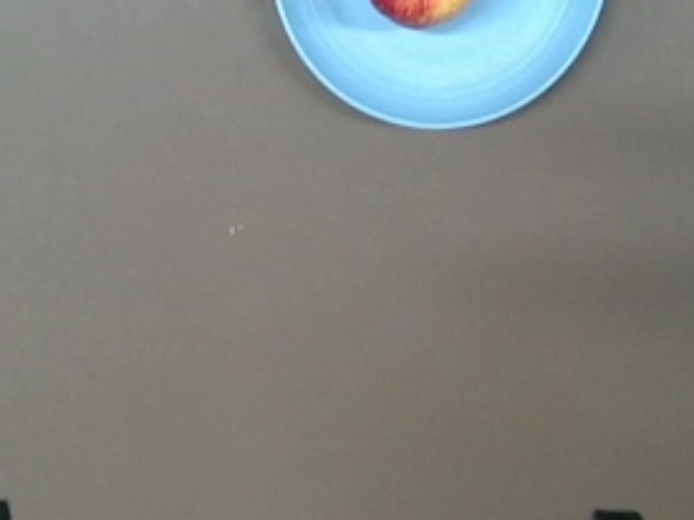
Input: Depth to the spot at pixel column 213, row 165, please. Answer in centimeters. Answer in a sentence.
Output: The spot at pixel column 213, row 165 sits 63.1cm from the camera.
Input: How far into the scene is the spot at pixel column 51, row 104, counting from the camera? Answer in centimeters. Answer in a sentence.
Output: Relative to the camera, the spot at pixel column 51, row 104 sits at a depth of 62.5cm.
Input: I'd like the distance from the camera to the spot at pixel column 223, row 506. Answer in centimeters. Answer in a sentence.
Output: The spot at pixel column 223, row 506 lies at roughly 69.7cm from the camera.
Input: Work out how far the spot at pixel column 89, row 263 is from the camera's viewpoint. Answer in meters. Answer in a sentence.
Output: The camera is separated from the spot at pixel column 89, row 263 by 0.653m.
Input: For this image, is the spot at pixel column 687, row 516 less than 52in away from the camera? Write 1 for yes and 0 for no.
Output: 1
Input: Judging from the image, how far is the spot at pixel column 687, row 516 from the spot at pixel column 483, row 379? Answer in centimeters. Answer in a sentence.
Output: The distance from the spot at pixel column 687, row 516 to the spot at pixel column 483, row 379 is 17.5cm.
